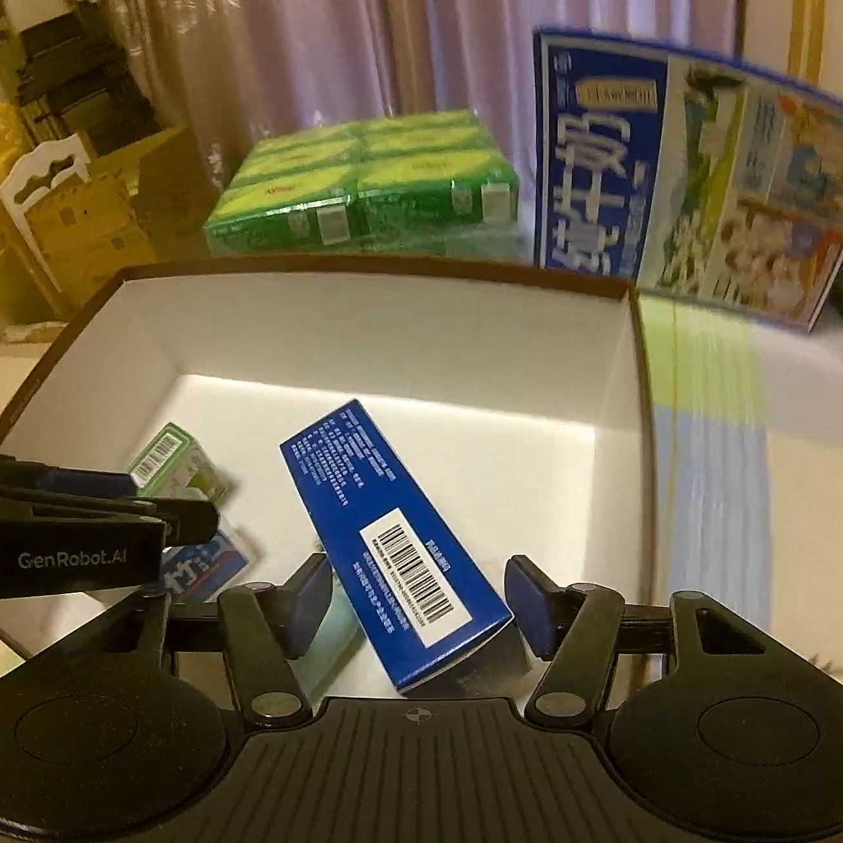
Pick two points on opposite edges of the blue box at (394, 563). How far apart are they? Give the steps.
Real size: about 3.4 cm
Edges: (346, 592), (450, 531)
Size in pixels = sqrt((450 - 346)^2 + (592 - 531)^2) = 121 px
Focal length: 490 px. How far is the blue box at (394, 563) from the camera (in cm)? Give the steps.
Distance from the camera = focal length * real size / size in pixels = 490 * 3.4 / 121 = 13.8 cm
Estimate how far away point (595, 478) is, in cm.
28.4
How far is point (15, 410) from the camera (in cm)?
22.5
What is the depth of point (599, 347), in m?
0.25
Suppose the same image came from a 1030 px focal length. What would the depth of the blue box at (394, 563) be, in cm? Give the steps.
Distance from the camera = focal length * real size / size in pixels = 1030 * 3.4 / 121 = 28.9 cm
